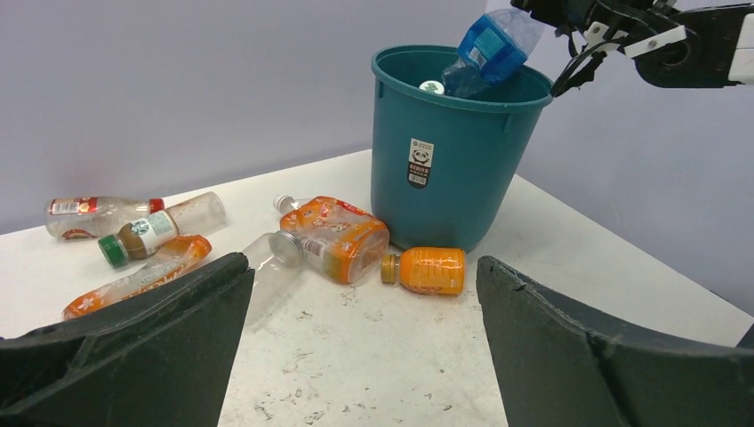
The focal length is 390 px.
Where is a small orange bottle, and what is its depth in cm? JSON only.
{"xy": [428, 269], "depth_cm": 52.7}
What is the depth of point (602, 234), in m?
0.72
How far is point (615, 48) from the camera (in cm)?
34.7
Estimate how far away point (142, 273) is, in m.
0.46
